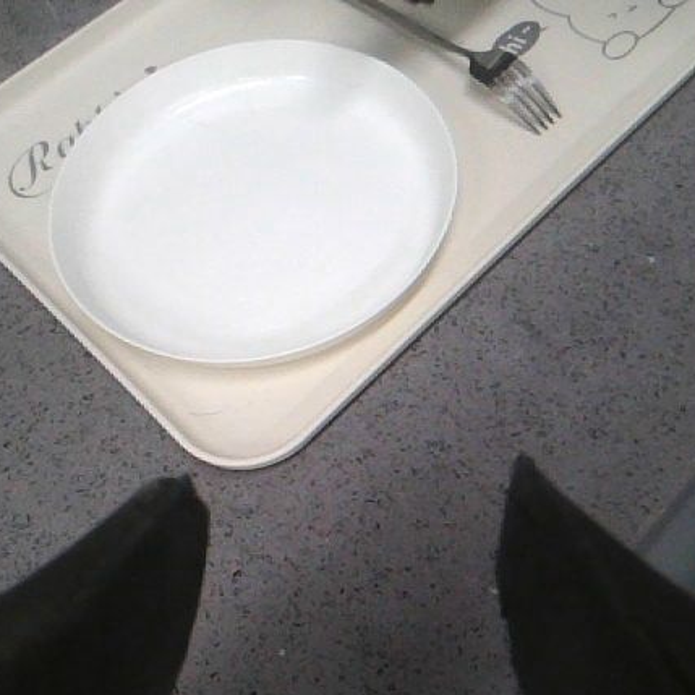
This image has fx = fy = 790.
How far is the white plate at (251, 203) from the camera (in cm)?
35.8
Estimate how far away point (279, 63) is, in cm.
40.2
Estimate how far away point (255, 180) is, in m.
0.38
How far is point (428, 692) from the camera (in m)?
0.26
